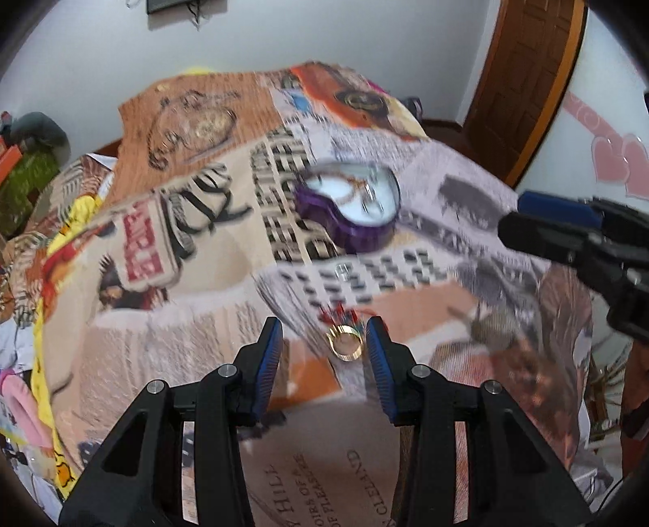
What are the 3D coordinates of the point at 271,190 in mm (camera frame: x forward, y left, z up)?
(250, 56, 74)

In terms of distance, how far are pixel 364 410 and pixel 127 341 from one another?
0.173 meters

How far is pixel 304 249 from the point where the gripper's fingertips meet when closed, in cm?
8.4

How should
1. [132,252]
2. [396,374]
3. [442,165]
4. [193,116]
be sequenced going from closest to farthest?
[396,374] < [132,252] < [442,165] < [193,116]

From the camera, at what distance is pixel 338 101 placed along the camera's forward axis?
58.8cm

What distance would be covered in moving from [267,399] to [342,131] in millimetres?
356

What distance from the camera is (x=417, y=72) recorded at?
1.314 meters

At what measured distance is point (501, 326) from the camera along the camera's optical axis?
13.9cm

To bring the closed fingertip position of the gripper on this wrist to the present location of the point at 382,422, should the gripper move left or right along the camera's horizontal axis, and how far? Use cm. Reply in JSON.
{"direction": "right", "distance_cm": 3.1}

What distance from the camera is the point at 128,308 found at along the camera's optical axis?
0.156m

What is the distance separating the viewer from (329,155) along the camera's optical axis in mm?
295

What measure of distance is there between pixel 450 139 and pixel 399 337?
83.47 inches

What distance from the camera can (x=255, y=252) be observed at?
191 millimetres

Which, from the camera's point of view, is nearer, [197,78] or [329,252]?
[329,252]

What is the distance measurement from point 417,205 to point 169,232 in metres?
0.262

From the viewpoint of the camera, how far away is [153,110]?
39.6cm

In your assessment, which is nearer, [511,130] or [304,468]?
[304,468]

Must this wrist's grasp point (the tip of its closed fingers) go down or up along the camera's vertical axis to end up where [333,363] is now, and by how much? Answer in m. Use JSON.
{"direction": "down", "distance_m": 0.026}

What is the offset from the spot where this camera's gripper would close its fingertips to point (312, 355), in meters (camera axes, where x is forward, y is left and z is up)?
(0.010, 0.007, -0.021)

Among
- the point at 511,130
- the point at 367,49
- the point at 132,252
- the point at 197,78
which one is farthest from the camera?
the point at 511,130

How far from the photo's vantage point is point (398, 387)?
0.074 metres

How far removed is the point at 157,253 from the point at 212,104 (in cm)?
45.4

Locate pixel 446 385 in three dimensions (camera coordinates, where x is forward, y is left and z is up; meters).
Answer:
(0.068, -0.040, -0.041)

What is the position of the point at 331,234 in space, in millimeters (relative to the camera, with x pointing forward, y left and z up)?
(212, -6, 22)

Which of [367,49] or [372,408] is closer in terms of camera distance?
[372,408]

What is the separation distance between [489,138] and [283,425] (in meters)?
2.233

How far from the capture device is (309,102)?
1.785 feet
